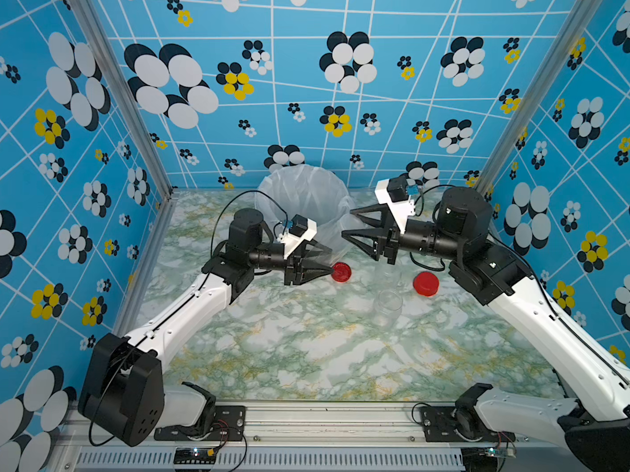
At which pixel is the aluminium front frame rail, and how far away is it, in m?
(277, 438), 0.741 m
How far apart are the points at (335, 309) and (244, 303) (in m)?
0.261
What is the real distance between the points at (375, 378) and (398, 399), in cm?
6.9
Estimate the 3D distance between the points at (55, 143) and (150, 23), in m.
0.382
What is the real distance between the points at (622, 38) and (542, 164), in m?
0.334
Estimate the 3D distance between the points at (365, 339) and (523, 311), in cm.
49.7
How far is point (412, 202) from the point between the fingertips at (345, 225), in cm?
13.2
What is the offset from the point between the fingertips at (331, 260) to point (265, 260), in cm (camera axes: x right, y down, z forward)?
-13.5, -0.4, -4.2
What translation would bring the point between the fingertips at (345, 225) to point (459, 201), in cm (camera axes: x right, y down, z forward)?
15.2, -3.8, -12.6
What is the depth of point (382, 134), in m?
1.092
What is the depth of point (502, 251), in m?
0.500
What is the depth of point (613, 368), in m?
0.404
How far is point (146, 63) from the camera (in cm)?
90.0
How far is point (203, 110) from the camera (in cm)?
101.4
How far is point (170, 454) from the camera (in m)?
0.718
